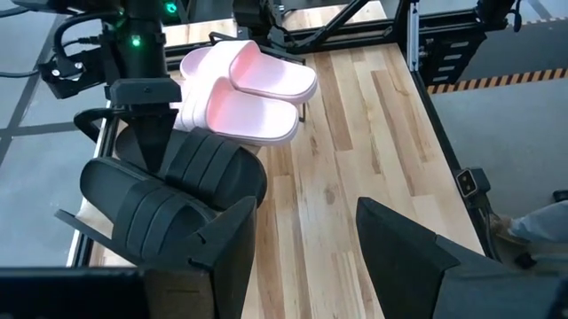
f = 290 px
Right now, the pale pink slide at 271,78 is 0.426 m from the gripper tips.
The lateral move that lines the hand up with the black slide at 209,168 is 0.117 m to the left.
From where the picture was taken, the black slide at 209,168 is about 0.402 m away.
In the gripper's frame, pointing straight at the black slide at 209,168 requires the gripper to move down.
